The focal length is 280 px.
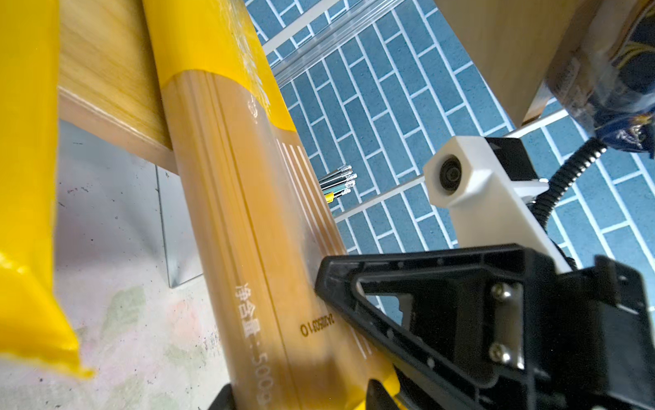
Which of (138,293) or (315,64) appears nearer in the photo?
(138,293)

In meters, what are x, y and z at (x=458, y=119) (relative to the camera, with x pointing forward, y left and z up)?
(0.578, -0.246, 0.148)

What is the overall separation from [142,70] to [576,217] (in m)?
0.636

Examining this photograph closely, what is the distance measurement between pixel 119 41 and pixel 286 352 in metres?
0.137

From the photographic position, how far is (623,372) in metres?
0.087

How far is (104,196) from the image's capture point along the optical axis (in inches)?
9.74

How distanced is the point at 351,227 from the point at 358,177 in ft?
0.341

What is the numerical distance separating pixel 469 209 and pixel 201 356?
27.9cm

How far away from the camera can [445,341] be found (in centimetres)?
12.2

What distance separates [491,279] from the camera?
0.113 m

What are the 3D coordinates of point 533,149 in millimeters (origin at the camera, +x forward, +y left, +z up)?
(537, -357, 87)

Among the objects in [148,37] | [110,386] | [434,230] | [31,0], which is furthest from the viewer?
[434,230]

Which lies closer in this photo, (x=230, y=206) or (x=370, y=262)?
(x=230, y=206)

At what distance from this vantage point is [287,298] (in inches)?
3.41

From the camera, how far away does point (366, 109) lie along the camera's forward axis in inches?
24.83

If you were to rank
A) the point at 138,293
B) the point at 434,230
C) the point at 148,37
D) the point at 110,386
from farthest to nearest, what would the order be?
the point at 434,230
the point at 138,293
the point at 110,386
the point at 148,37

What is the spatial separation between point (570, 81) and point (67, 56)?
22.3 centimetres

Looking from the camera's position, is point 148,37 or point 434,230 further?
point 434,230

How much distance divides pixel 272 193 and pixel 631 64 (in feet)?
0.497

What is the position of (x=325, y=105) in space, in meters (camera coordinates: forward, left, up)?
(0.657, 0.009, 0.207)

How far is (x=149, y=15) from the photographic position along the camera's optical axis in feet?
0.413

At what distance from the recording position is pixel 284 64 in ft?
2.169

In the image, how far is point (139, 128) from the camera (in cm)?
10.4
